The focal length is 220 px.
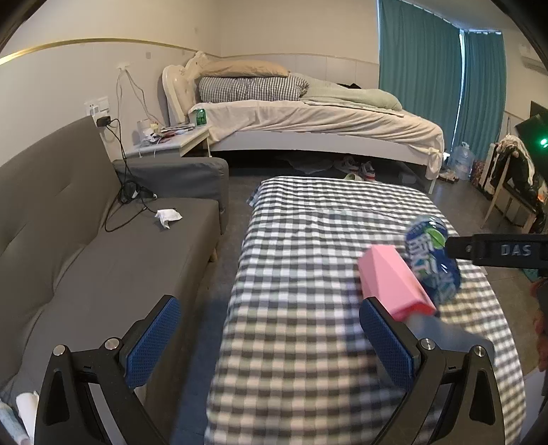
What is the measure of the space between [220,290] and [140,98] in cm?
121.6

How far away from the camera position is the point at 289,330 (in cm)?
19.0

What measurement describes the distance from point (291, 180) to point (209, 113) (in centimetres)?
120.0

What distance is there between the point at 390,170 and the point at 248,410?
207.4cm

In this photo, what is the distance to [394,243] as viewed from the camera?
289 mm

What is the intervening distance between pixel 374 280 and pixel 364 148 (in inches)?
56.51

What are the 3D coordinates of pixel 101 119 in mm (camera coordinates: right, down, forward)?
(-780, -488, 677)

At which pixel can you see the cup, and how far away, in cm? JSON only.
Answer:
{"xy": [433, 255], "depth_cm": 18.8}

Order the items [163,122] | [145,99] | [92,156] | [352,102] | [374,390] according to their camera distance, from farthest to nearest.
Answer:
[352,102], [163,122], [145,99], [92,156], [374,390]

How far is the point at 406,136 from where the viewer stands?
1272 mm

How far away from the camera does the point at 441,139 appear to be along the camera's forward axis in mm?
1224

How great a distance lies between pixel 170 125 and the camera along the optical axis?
1377mm

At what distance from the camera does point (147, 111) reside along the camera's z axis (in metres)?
1.09

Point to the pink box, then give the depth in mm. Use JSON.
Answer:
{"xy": [394, 279], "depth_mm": 169}

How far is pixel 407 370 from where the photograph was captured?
0.05 m

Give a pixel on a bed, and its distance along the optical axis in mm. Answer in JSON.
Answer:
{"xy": [312, 117], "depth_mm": 1327}

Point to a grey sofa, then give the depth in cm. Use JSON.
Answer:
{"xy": [100, 241], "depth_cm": 59.0}

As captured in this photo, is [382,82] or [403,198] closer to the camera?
[403,198]

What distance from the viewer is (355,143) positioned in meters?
1.37

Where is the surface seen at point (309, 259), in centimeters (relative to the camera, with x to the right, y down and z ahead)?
(4.4, 4.6, 26.7)

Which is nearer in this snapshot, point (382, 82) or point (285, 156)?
point (285, 156)
